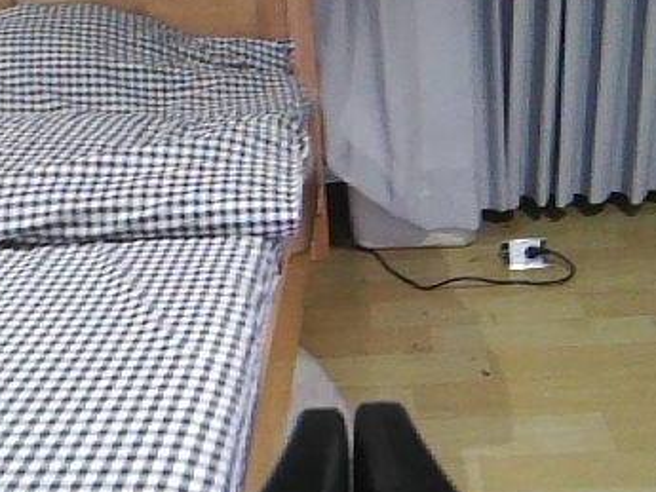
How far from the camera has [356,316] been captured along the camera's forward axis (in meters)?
2.151

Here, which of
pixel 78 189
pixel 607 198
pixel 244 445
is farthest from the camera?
pixel 607 198

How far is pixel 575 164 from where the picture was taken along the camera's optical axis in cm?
254.7

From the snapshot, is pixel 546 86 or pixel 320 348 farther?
pixel 546 86

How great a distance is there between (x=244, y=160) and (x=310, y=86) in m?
0.828

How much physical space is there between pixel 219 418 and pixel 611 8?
1817 mm

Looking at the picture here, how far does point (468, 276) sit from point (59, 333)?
1.345 metres

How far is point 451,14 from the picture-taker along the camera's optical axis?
2.294m

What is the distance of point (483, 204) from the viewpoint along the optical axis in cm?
258.7

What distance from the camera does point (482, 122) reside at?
246.8 centimetres

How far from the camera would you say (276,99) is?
197.9cm

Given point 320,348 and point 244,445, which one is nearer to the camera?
point 244,445

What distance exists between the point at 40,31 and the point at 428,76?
0.917m

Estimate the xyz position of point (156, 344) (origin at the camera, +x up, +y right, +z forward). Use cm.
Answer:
(-11.5, -19.7, 109.7)

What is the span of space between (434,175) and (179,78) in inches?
28.09

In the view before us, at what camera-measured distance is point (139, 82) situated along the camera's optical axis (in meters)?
2.014

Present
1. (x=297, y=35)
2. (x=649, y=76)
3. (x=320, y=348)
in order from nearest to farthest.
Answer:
1. (x=320, y=348)
2. (x=297, y=35)
3. (x=649, y=76)

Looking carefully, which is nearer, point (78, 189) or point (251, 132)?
point (78, 189)

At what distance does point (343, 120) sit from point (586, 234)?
2.374 feet

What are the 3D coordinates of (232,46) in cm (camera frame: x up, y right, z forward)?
(46.4, -21.9, 219.4)

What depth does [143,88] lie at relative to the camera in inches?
78.99

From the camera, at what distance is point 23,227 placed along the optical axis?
1392 millimetres

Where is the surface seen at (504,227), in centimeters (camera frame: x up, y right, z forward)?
(5.2, 48.5, 257.3)
